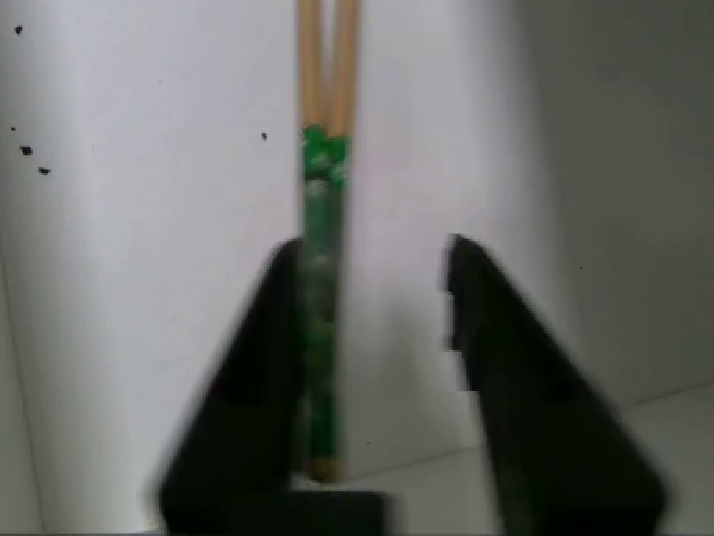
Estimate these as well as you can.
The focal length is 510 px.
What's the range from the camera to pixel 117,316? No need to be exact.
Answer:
Approximately 0.19 meters.
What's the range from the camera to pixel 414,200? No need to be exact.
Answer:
Approximately 0.21 meters.
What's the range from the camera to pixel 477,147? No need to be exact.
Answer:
Approximately 0.21 meters.
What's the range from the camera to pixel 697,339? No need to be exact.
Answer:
Approximately 0.23 meters.
